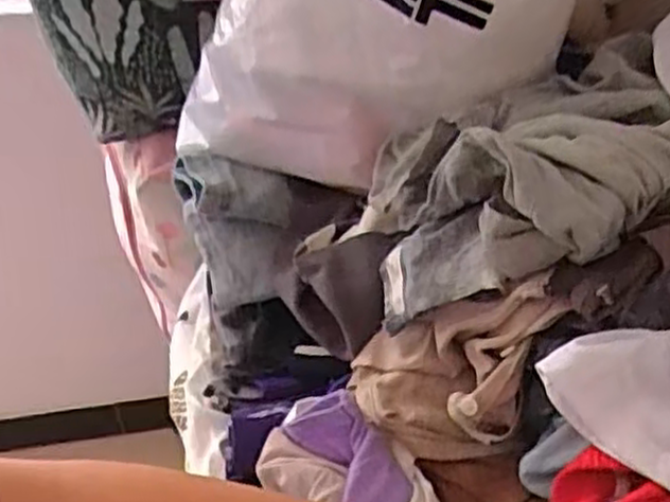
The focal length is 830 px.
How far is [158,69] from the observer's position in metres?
0.801

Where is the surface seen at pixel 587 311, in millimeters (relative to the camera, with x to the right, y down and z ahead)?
(142, 34, 455)

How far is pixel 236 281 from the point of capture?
68.3 cm

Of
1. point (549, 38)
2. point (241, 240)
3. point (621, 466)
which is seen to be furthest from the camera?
point (241, 240)

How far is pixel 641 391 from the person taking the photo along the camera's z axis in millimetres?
454

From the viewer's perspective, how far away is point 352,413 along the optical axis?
52.3 cm

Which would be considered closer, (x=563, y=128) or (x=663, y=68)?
(x=563, y=128)

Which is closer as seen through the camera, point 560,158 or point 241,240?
point 560,158

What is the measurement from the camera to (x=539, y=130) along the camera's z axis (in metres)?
0.514

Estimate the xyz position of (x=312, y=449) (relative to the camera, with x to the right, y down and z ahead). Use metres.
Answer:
(-0.015, 0.130, 0.537)

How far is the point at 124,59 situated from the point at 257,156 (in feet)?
0.695

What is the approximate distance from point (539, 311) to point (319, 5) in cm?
25.3

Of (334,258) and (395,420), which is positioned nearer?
(395,420)

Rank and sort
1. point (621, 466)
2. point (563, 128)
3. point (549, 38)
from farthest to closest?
1. point (549, 38)
2. point (563, 128)
3. point (621, 466)

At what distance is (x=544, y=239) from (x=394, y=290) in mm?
121

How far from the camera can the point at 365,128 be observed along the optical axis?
625 mm

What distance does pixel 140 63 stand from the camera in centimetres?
80.1

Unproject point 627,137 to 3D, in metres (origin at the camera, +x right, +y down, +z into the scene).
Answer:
(0.174, -0.067, 0.490)

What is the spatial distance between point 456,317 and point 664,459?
0.150 meters

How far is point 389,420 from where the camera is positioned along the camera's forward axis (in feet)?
1.750

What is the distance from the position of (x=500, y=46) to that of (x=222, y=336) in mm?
323

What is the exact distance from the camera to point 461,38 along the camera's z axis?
545mm

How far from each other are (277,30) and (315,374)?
9.83 inches
